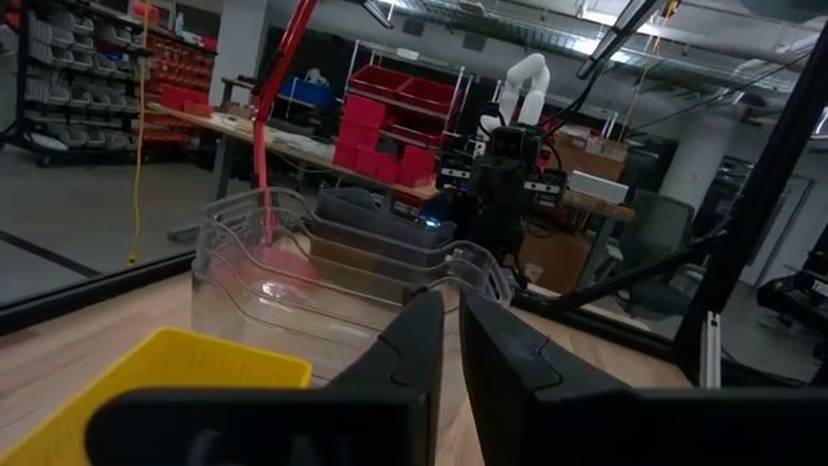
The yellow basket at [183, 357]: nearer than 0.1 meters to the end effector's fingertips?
No.
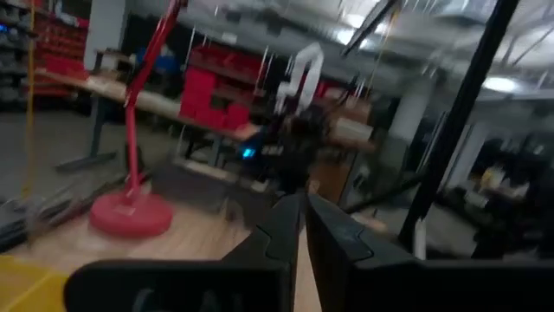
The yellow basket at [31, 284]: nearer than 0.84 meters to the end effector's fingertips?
Yes.
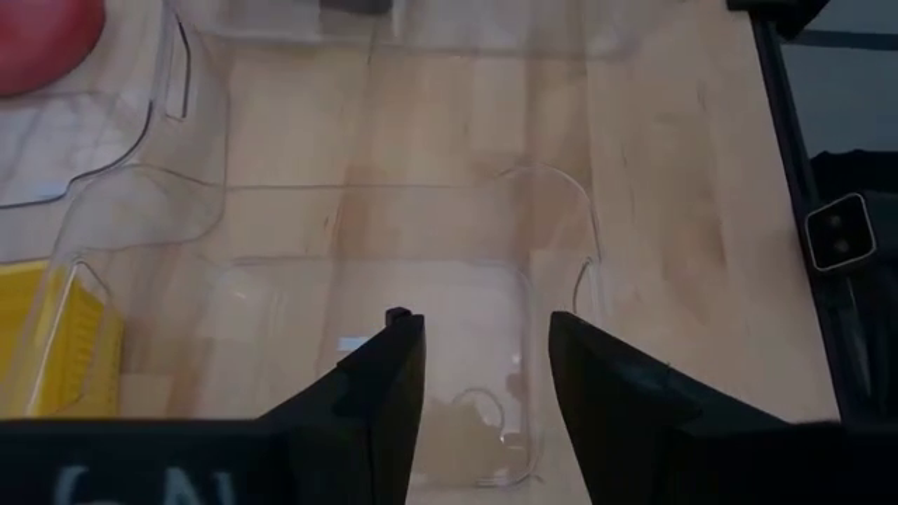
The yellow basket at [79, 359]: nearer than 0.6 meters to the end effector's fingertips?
Yes.
